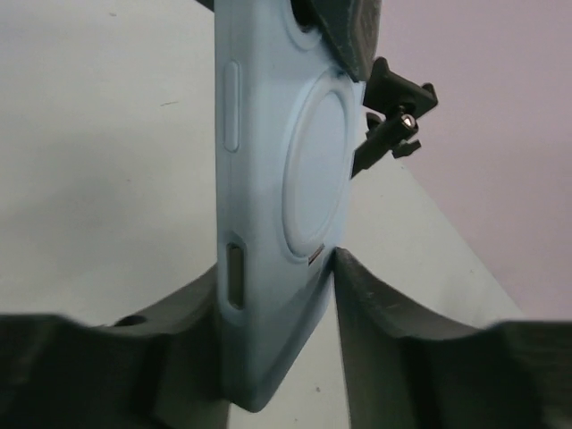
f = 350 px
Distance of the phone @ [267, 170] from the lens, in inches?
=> 3.1 inches
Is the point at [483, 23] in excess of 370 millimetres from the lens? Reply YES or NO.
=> YES
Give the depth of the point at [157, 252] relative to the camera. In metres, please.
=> 0.296 metres
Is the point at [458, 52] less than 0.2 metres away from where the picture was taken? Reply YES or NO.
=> NO
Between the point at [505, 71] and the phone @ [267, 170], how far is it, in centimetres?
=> 58.2 centimetres
